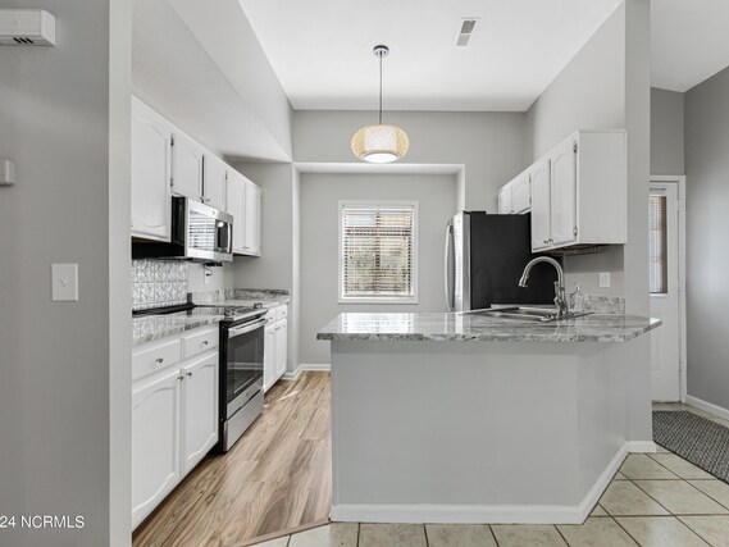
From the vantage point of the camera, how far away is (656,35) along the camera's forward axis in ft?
10.6

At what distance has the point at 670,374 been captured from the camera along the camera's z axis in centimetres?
395

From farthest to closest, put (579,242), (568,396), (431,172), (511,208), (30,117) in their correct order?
(431,172)
(511,208)
(579,242)
(568,396)
(30,117)

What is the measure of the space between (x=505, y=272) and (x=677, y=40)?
2132 millimetres

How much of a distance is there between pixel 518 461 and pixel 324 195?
13.4 ft

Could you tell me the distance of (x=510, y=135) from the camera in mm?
4896

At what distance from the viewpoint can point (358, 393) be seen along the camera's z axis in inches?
79.5

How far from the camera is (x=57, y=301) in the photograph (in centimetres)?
143

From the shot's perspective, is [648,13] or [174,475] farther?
[648,13]

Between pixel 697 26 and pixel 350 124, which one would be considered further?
pixel 350 124

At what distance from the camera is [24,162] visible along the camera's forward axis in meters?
1.43

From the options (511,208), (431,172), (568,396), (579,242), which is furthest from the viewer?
(431,172)

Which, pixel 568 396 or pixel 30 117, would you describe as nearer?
pixel 30 117

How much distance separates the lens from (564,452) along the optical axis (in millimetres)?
1969

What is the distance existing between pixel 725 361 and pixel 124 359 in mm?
4265

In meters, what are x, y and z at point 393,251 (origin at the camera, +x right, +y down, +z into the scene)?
(0.37, -0.27, 5.49)

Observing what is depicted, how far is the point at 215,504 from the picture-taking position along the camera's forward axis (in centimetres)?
223

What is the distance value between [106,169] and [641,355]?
3.10 metres

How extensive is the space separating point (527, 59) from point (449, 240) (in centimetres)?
168

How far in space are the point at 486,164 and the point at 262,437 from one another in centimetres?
360

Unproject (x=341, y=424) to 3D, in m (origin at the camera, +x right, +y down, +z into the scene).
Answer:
(-0.10, 0.69, 2.02)

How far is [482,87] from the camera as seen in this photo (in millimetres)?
4302

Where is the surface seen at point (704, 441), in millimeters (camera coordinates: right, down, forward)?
(2333, 1152, 2969)
